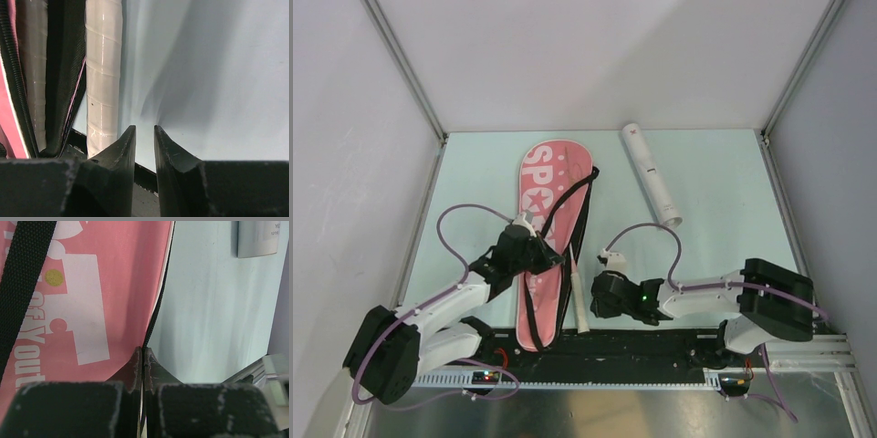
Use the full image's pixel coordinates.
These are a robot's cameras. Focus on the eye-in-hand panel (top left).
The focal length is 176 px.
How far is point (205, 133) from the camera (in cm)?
13.9
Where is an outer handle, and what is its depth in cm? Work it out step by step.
Position in the image: (104, 76)
Edge pixels: (86, 79), (119, 79)
Size in pixels = 119 - 86 = 33 px
True size ≈ 2.6 cm
Distance = focal length · true size / size in pixels = 176 · 2.6 / 33 = 13.9 cm
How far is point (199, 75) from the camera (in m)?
0.128
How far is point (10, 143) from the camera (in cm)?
17.1
